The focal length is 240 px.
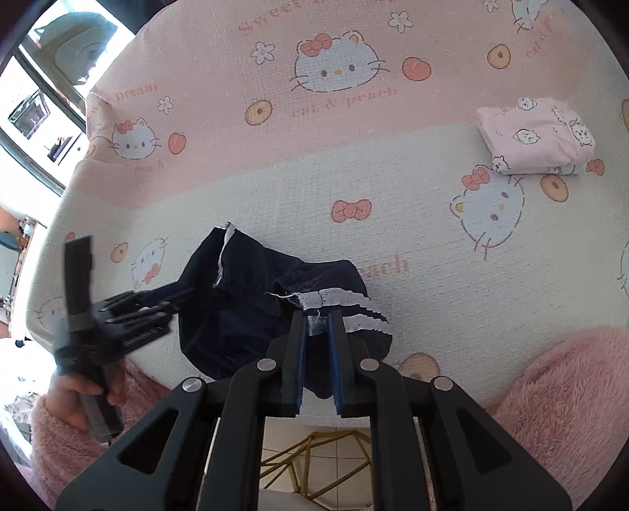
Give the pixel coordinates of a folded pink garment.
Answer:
[538, 136]

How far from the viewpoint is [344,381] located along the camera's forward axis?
0.07 metres

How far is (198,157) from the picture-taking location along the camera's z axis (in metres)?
0.49

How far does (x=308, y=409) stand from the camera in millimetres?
219

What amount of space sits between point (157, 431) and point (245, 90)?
56.3cm

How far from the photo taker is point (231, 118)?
0.45 meters

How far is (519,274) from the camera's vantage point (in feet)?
0.65

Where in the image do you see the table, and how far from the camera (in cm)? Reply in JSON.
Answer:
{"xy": [392, 189], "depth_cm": 29.7}

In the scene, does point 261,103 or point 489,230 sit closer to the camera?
point 489,230

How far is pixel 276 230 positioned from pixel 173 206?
0.964ft

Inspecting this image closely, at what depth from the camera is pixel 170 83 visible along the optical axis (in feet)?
1.20

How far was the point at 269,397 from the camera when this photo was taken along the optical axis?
6.7 centimetres

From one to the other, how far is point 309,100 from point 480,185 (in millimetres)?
355

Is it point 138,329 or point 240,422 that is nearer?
point 240,422

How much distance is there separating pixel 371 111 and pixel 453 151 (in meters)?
0.17

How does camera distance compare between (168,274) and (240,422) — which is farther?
(168,274)

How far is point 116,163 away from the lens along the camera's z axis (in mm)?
467

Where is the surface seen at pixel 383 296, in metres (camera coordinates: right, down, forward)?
(0.075, 0.037, 0.247)

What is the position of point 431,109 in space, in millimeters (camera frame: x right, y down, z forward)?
(211, -269, 332)
